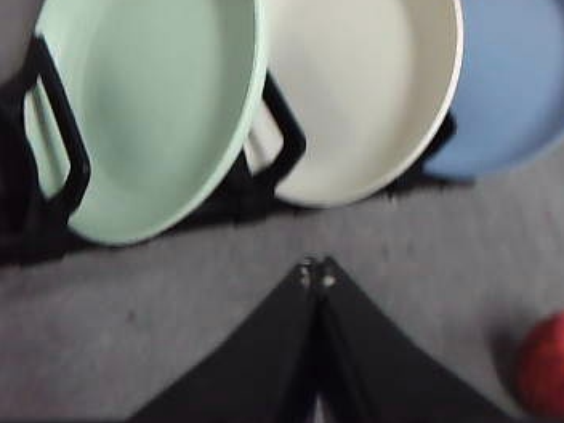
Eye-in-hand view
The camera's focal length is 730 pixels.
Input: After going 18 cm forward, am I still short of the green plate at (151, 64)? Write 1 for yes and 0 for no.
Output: 1
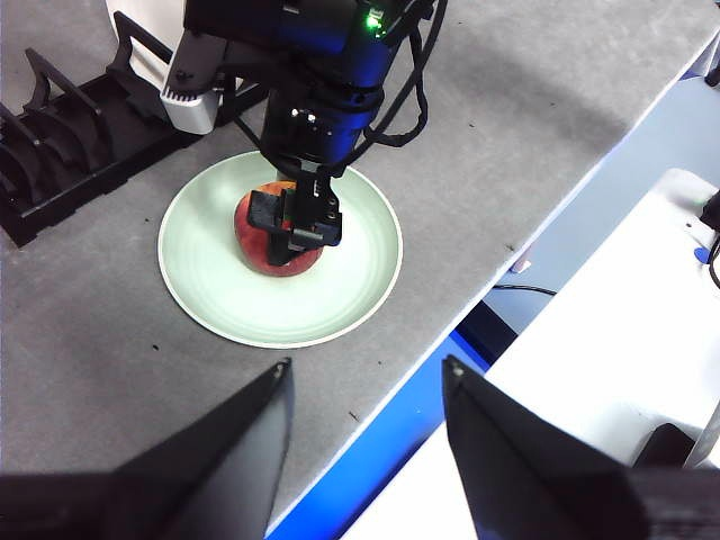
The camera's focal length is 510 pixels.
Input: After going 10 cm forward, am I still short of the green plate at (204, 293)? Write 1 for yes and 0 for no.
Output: 1
